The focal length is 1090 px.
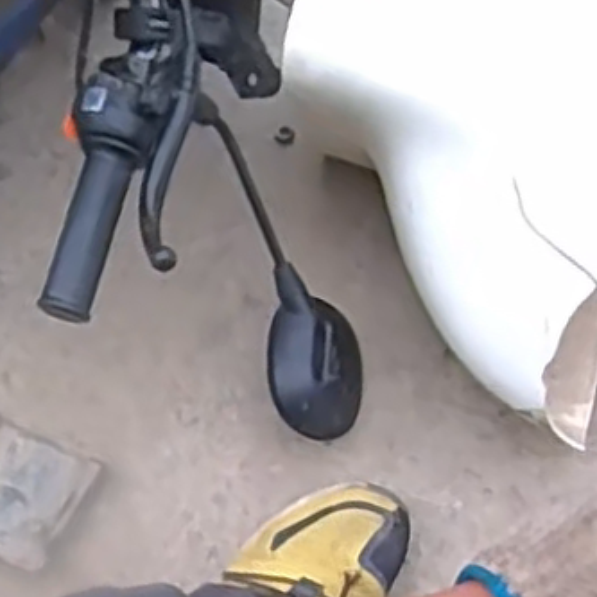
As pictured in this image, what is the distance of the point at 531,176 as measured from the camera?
0.750 m

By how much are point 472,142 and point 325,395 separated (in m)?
0.221

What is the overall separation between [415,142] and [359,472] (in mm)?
264

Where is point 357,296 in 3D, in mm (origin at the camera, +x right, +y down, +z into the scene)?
(51, -1, 926)

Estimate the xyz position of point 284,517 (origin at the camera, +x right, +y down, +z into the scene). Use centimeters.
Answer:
(-1.1, 16.6, 81.1)

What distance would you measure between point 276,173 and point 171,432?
0.246m

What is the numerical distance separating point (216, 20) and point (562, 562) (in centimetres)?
60.3

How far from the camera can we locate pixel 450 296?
30.78 inches

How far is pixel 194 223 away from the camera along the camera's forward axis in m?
0.950

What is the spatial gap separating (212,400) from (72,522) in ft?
0.492

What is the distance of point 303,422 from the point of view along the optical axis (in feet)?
2.734

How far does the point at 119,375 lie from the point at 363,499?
0.793 ft

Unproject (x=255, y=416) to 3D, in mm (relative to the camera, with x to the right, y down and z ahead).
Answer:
(-35, 97, 885)

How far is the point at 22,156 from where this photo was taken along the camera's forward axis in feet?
3.190

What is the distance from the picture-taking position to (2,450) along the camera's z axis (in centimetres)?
87.0

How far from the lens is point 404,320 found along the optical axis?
36.39 inches

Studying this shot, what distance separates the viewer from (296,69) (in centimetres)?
77.7

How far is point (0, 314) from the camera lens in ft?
3.027
